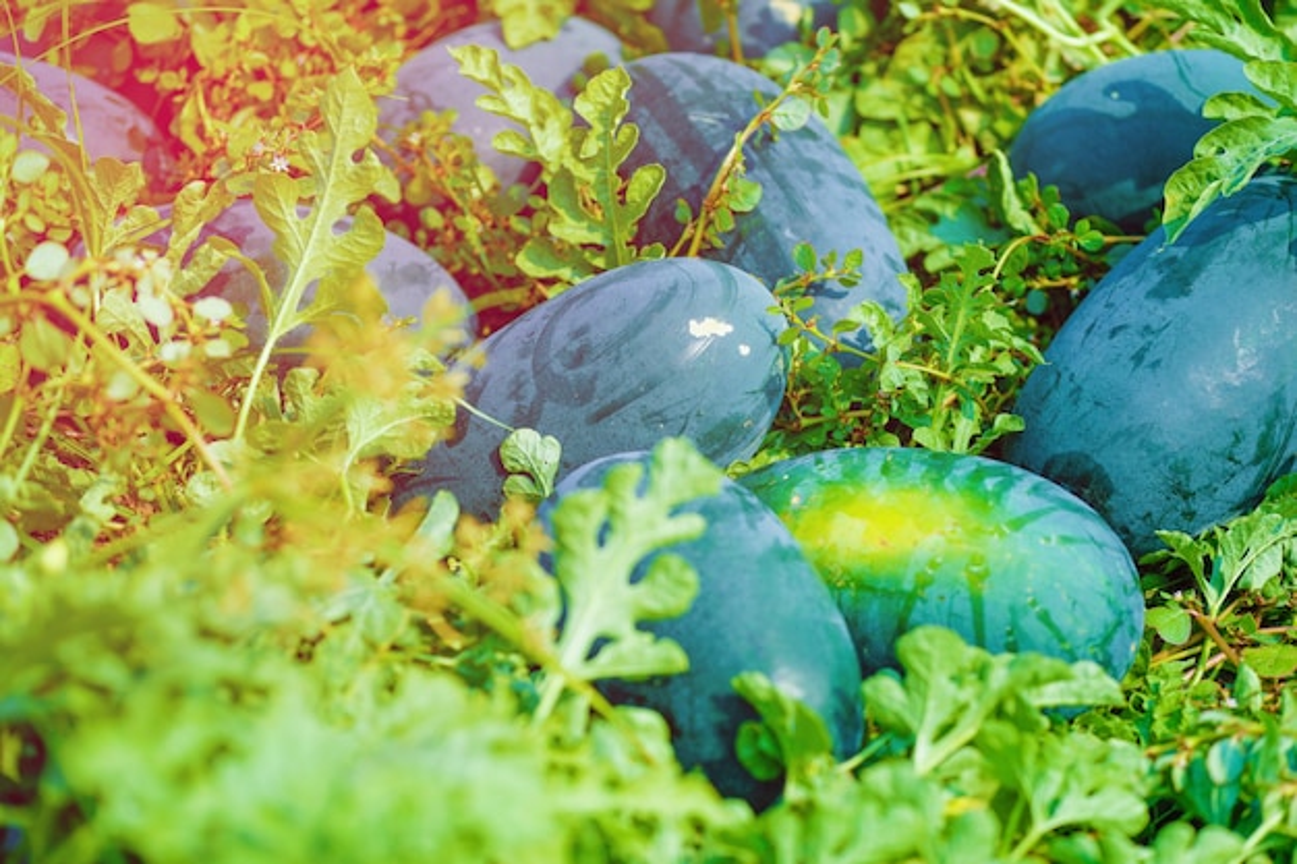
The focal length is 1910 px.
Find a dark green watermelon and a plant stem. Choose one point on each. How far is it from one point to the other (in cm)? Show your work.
Dark green watermelon: pixel (960, 552), depth ≈ 127.1 cm
Plant stem: pixel (139, 382), depth ≈ 110.0 cm
Gap across the image ≈ 51.1 cm
Depth gap = 127.1 - 110.0 = 17.1 cm
Straight-line distance = √(gap across the image² + depth gap²) = √(51.1² + 17.1²) = 53.9 cm
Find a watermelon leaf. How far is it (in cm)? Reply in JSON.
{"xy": [324, 216], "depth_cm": 130.0}
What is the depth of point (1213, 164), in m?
1.376
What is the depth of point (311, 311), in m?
1.302
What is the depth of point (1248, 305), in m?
1.392
